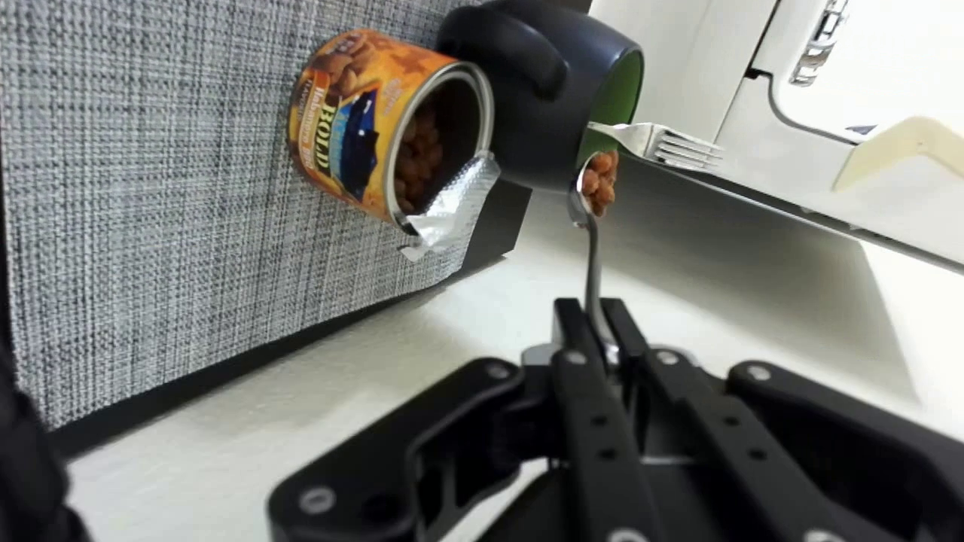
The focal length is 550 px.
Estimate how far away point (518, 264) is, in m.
0.575
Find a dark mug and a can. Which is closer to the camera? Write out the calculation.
Dark mug: pixel (560, 65), depth ≈ 26.8 cm
Can: pixel (376, 81), depth ≈ 23.1 cm
Comparison: 23.1 < 26.8
Closer: can
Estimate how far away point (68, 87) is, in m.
0.173
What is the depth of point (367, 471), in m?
0.090
